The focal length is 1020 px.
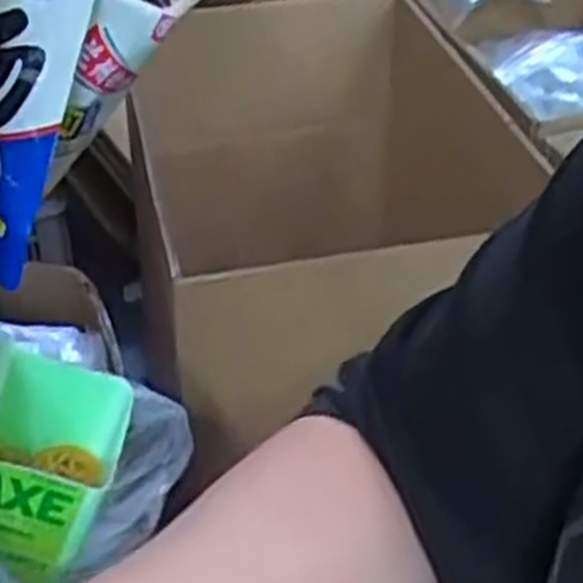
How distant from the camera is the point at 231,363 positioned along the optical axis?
0.867 m

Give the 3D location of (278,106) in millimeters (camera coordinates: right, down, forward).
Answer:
(-16, -233, 1272)

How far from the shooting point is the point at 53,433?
60.6cm

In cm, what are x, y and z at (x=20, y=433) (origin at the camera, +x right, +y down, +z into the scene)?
(-16.2, 8.5, 60.6)

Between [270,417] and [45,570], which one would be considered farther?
[270,417]

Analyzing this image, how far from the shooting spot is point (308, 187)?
1389mm

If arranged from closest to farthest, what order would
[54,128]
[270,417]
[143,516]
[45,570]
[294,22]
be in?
[54,128] → [45,570] → [143,516] → [270,417] → [294,22]

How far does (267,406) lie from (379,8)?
0.624m

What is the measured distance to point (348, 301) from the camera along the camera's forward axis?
874mm

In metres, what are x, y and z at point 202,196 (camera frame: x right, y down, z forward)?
(-0.114, -0.121, 1.291)

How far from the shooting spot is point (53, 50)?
0.479m

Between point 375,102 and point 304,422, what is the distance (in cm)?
97.3

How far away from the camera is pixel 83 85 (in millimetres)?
490

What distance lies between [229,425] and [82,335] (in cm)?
17.6

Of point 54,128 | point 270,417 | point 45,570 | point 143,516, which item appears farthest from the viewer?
point 270,417

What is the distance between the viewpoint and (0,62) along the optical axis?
0.476 m

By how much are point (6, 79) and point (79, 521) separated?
0.230 metres

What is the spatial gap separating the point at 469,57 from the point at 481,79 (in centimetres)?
4.6

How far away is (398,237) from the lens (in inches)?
60.93

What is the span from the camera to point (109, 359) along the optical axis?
936 mm

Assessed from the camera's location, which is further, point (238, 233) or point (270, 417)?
point (238, 233)

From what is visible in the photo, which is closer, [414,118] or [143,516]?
[143,516]

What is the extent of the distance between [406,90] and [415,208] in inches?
8.55
